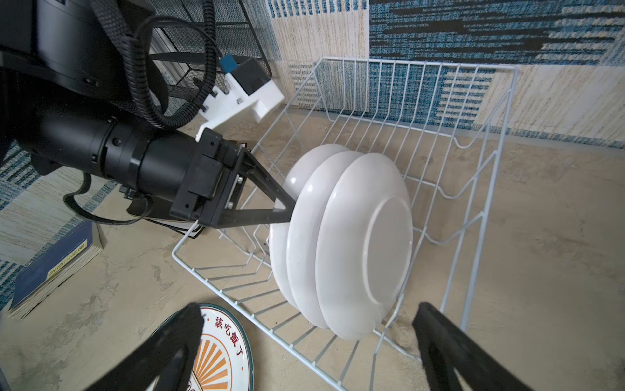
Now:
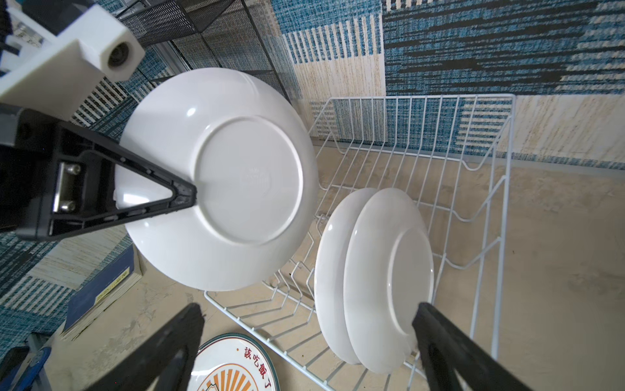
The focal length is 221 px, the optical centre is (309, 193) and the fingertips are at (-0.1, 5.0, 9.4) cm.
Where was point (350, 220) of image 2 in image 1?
[331, 181]
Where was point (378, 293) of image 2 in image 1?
[353, 261]
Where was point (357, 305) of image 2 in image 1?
[331, 274]
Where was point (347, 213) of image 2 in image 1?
[329, 174]
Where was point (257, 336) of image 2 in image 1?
[226, 301]
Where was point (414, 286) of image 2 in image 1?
[391, 257]
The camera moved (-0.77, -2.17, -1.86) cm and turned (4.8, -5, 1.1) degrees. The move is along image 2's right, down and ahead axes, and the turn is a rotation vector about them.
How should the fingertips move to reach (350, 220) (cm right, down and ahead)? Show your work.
Match in image 1: (331, 181)
Lens distortion: small, but non-square pixels can throw off triangulation
Depth by eye: about 24.5 cm
Right of the camera = (x - centre x) * depth / focal length = (350 - 309) * 24.5 / 221 = 4.5 cm
Down from the camera = (y - centre y) * depth / focal length = (220 - 193) * 24.5 / 221 = 3.0 cm
Offset = (right, down, depth) - fingertips = (4.5, 3.0, 24.5) - (-0.1, 5.0, 9.4) = (4.6, -2.0, 15.1) cm
Is that point where the fingertips would close? no
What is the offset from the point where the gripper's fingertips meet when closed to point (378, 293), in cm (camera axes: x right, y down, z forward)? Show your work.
Match in image 1: (353, 261)
Lens distortion: small, but non-square pixels can throw off triangulation
Depth by eye: about 21.3 cm
Right of the camera: about 6.7 cm
Down from the camera: about 9.1 cm
Offset = (right, down, depth) - fingertips = (6.7, 9.1, 21.3) - (-0.1, 5.0, 9.4) = (6.8, 4.1, 11.9) cm
Is that point where the fingertips would close? no
